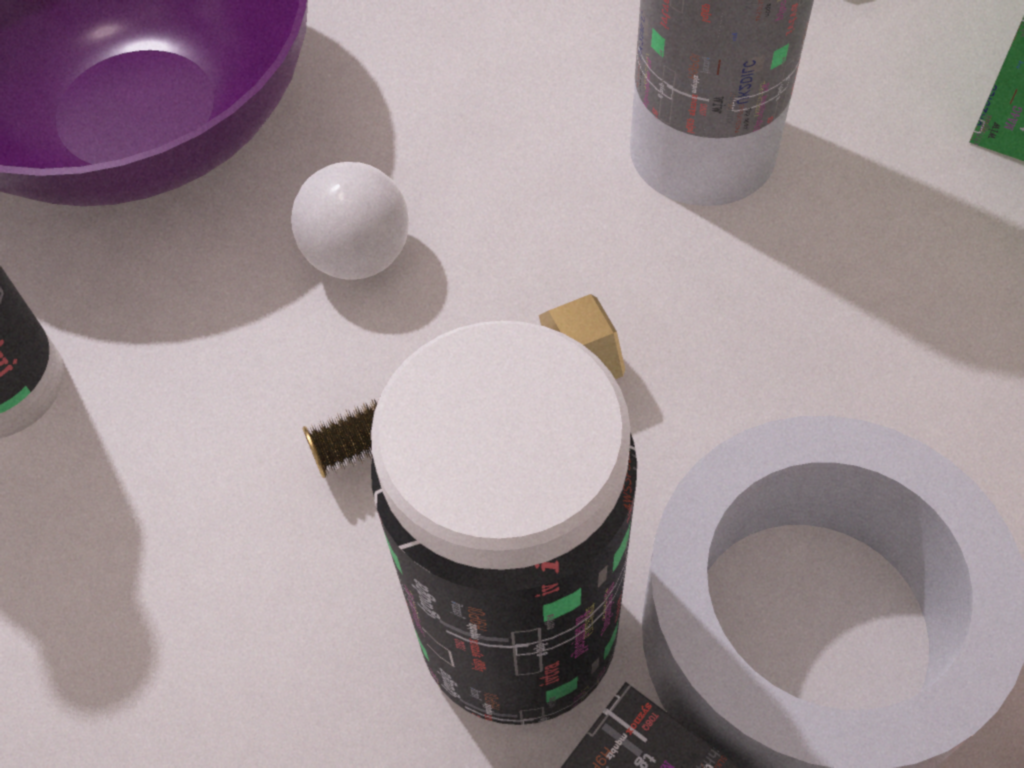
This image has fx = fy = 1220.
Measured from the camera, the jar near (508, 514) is 0.265m away.
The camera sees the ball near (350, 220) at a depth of 0.438m.
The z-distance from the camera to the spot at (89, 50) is 0.532m.
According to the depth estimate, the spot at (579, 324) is 0.422m from the camera.
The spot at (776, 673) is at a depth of 0.391m.
